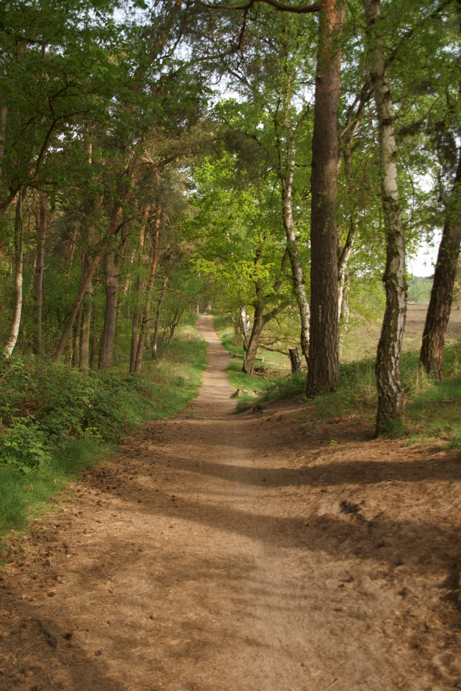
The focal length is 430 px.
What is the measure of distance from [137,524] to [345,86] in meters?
12.4

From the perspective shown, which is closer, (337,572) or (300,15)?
(337,572)

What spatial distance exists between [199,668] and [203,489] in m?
3.61

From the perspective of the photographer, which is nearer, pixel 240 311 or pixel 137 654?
pixel 137 654

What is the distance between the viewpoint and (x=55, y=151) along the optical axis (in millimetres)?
8172

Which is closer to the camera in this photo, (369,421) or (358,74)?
(369,421)

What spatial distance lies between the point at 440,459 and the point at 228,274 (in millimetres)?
18603

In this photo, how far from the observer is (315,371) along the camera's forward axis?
34.4ft

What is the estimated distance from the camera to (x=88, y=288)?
1892 centimetres

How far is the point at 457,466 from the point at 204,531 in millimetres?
2902

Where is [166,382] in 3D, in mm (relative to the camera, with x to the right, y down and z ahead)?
(-2843, 1655, 19203)

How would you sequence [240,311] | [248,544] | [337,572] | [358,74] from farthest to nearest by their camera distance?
[240,311] → [358,74] → [248,544] → [337,572]

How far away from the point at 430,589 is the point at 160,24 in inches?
446

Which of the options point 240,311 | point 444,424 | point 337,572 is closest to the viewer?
point 337,572

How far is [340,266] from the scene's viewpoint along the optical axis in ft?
51.2

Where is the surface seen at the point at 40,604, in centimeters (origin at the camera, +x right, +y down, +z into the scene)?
(-144, 196, 328)

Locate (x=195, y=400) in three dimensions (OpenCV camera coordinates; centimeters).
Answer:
(-142, 225, 1767)

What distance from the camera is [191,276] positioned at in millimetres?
22969

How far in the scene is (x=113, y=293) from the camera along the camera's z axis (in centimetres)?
1600

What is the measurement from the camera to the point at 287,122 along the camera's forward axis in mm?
15094

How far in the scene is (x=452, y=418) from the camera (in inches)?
244

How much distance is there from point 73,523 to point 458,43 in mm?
10465

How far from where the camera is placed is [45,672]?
2625 millimetres
